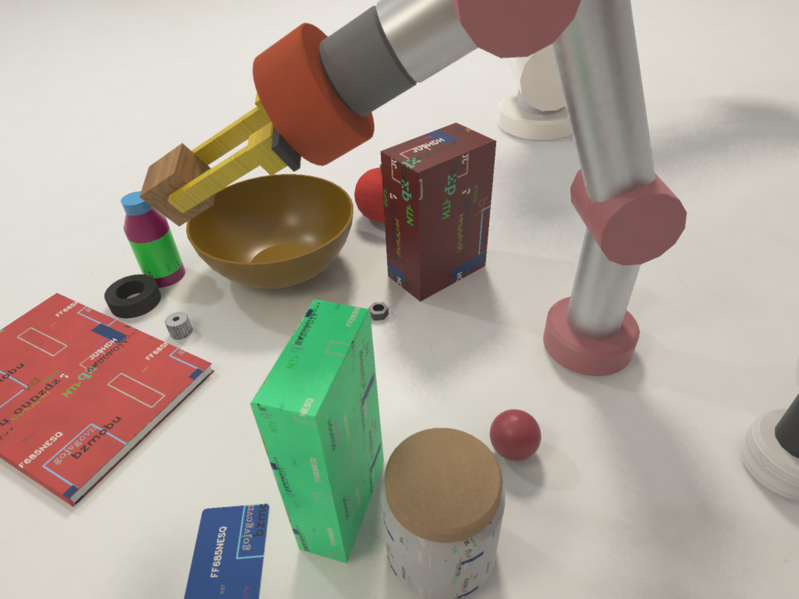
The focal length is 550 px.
Query: the bottle, width
Result: In reality, the bottle is 4.6 cm wide.
Query: hey which is further back, the bowl or the nut
Result: For the bowl versus the nut, the deeper object is the bowl.
Query: Compute the real length of the bottle.
Result: The maximum extent of the bottle is roughly 11.5 cm.
